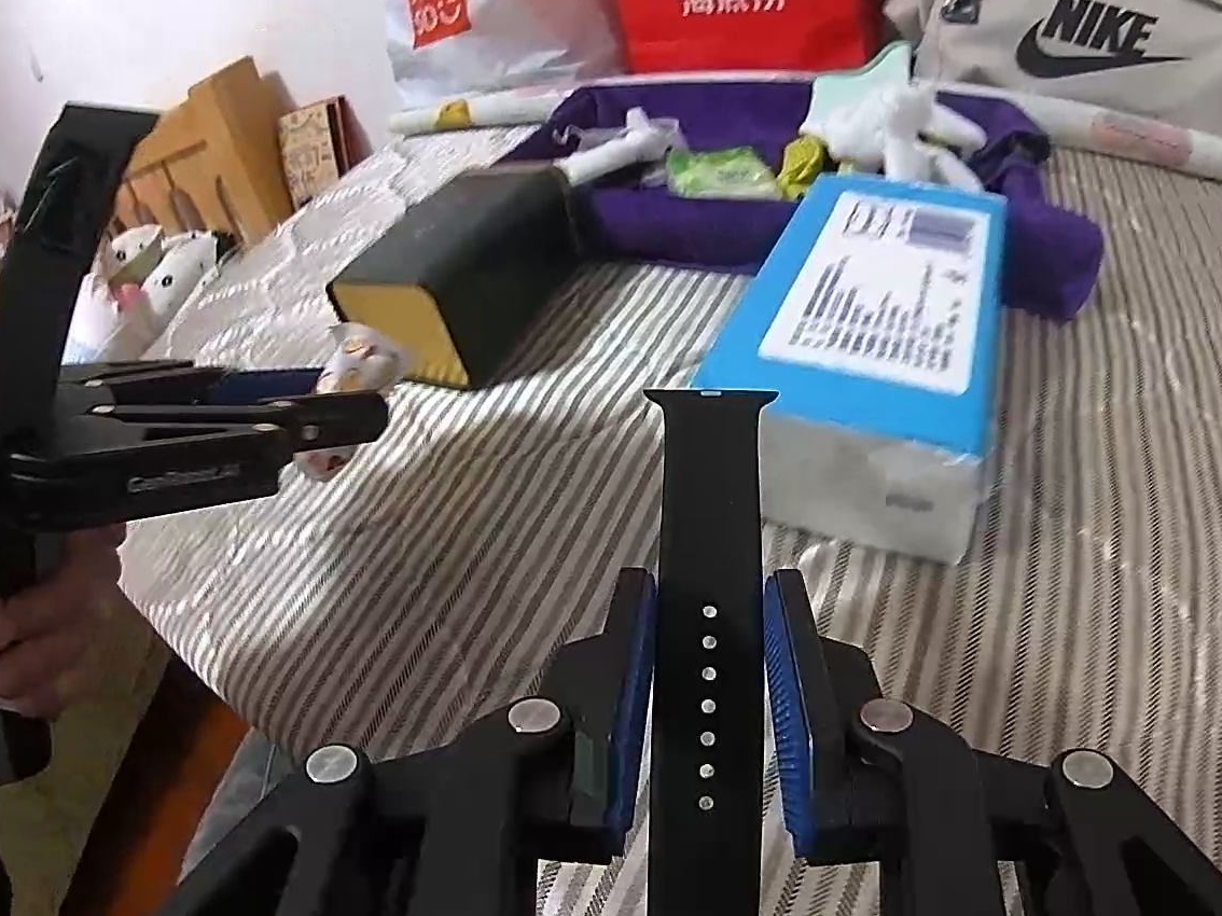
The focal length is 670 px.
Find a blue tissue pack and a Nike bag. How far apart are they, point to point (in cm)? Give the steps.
Blue tissue pack: at (866, 316), depth: about 20.9 cm
Nike bag: at (998, 0), depth: about 40.8 cm
Offset across the image: about 34.2 cm
Depth offset = 40.8 - 20.9 = 19.9 cm
Total distance = sqrt(offset across the image^2 + depth offset^2) = sqrt(34.2^2 + 19.9^2) = 39.6 cm
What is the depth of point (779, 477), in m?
0.208
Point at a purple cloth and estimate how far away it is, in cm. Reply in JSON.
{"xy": [1052, 258], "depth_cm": 27.3}
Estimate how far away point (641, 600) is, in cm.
11.0
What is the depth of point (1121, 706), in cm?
16.4
